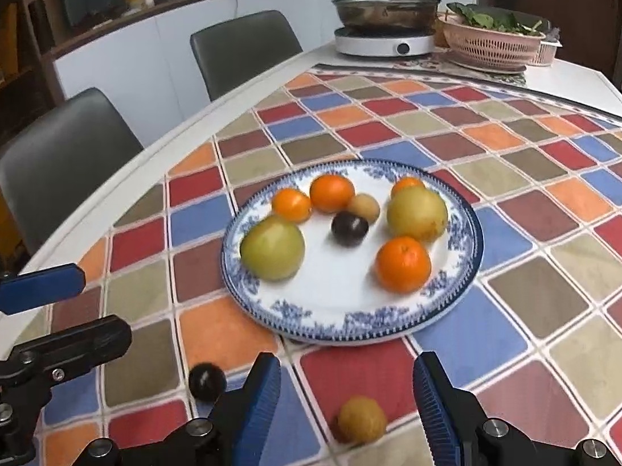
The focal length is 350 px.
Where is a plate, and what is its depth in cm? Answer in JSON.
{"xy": [333, 302], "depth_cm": 25.0}
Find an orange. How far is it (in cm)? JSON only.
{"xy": [402, 266], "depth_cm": 23.5}
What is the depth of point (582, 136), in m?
0.429
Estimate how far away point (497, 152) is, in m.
0.390
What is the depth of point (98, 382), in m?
0.213
